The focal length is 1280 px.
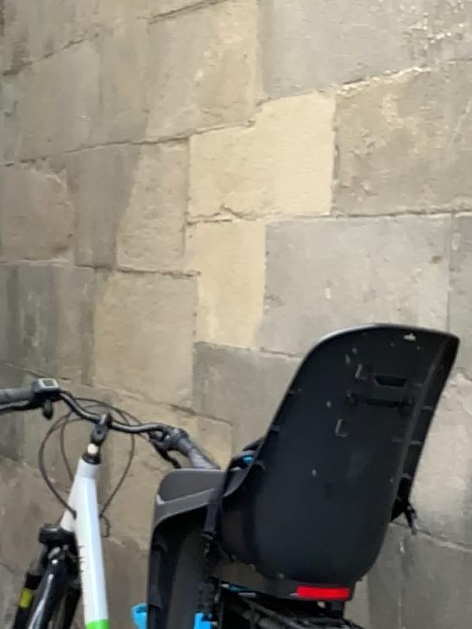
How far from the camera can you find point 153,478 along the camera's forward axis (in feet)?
11.0

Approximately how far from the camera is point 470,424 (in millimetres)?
2248

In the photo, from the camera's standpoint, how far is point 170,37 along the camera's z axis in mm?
3291

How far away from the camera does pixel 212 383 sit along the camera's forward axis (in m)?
3.08

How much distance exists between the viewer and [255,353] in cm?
289

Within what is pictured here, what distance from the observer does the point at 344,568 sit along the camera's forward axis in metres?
2.17

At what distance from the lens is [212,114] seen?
10.1 feet

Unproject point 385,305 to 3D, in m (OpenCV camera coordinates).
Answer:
(0.28, -0.02, 2.45)

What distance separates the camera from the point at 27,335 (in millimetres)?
4269

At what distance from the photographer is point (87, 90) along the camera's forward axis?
3.79 meters
